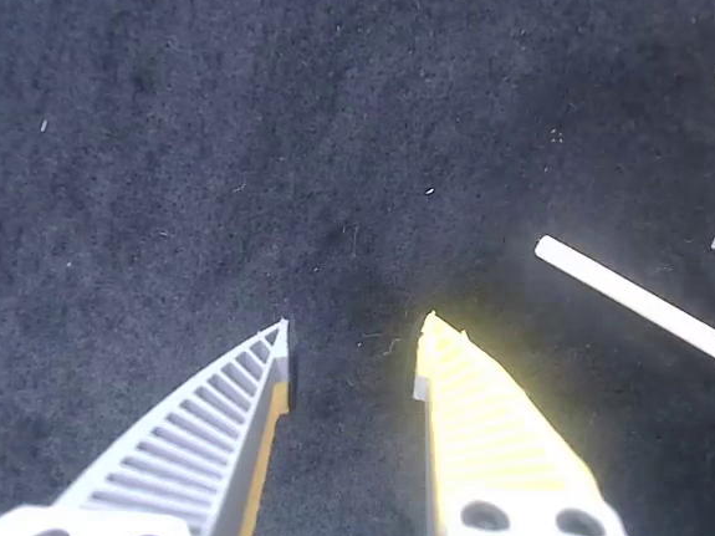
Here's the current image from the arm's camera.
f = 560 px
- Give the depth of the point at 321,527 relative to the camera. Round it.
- around 0.16m
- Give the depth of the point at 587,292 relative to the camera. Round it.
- around 0.15m
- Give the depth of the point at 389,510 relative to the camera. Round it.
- around 0.16m
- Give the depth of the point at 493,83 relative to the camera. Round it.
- around 0.14m
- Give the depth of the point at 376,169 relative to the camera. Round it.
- around 0.15m
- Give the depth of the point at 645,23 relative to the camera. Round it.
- around 0.14m
